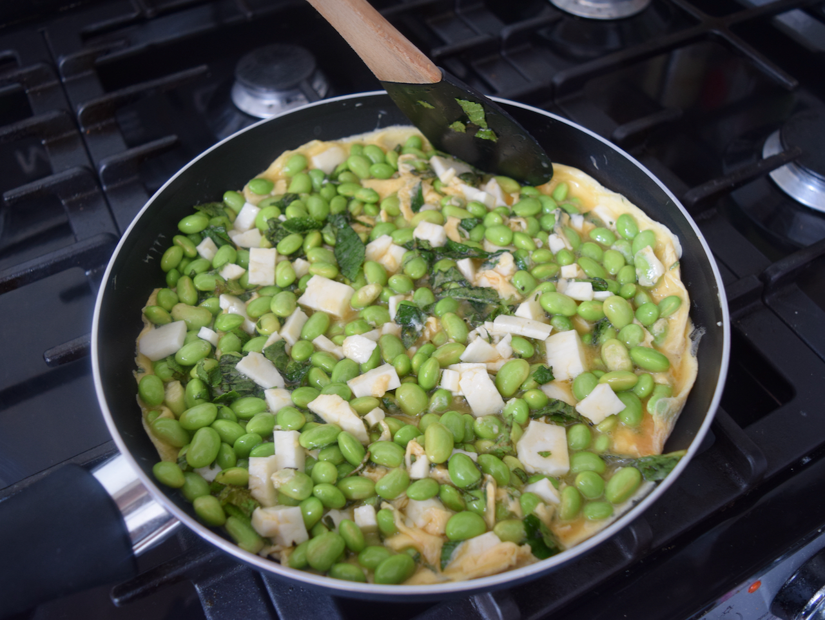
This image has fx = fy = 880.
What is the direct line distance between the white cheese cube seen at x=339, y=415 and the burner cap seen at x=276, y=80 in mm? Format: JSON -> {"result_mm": 221}
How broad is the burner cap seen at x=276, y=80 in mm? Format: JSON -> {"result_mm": 52}
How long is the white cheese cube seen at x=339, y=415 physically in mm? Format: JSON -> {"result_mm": 29}
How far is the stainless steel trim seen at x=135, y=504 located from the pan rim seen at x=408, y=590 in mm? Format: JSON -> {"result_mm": 126}
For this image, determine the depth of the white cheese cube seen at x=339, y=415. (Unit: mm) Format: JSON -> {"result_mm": 384}
